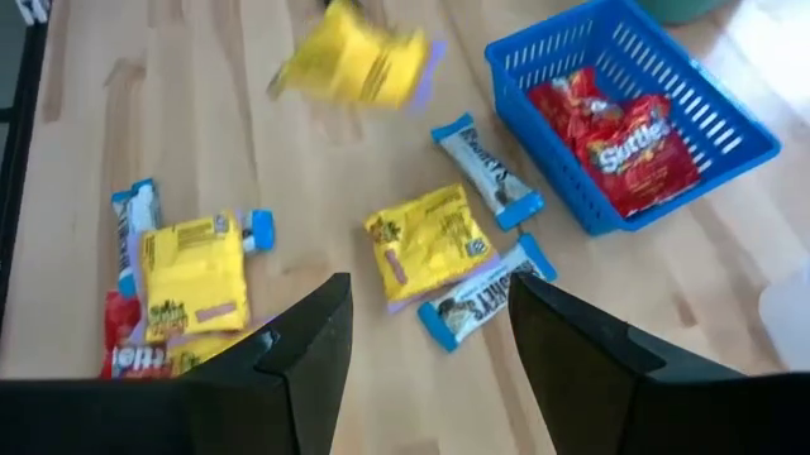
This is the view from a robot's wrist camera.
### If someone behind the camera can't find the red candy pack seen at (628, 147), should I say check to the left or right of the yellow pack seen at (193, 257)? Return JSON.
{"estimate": "right"}

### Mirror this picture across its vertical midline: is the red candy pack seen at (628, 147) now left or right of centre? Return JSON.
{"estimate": "left"}

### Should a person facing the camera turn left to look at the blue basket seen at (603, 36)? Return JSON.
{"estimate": "yes"}

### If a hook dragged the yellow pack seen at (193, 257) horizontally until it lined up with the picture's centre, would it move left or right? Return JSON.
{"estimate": "right"}

